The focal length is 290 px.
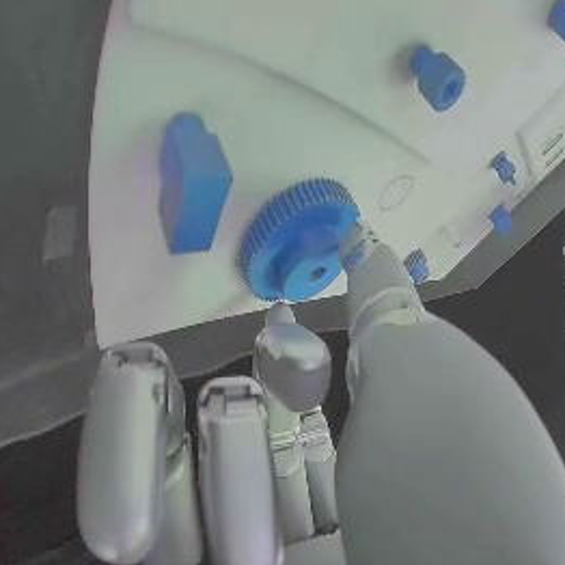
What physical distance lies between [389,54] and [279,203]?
0.195 ft

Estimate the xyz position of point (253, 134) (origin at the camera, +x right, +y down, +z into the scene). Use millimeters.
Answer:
(-11, -39, 94)

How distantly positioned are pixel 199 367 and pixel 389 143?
0.553 ft

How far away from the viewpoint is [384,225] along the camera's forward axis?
17.9 cm

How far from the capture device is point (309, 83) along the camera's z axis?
7.5 centimetres

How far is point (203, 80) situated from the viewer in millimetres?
75

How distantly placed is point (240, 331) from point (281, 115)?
0.127 m

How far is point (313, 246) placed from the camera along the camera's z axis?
120 millimetres

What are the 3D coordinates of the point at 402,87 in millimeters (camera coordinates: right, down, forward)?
(36, -54, 85)

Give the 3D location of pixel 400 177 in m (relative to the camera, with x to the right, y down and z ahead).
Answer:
(0.061, -0.048, 0.147)

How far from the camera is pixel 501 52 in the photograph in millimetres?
83

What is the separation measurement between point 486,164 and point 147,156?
0.207m

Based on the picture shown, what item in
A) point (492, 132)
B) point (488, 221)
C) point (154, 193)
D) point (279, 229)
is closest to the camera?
point (154, 193)

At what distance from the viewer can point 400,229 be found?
192 millimetres

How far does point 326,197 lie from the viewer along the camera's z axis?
118mm

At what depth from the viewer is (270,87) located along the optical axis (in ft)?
0.275

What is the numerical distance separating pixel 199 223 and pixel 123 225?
40 mm

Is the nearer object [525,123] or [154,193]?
[154,193]

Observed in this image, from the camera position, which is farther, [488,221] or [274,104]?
[488,221]

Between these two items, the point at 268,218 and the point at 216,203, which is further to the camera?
the point at 268,218

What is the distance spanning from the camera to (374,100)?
0.282ft

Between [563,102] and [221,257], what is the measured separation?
235 mm

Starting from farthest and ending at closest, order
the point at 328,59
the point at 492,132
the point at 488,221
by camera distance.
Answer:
the point at 488,221 → the point at 492,132 → the point at 328,59
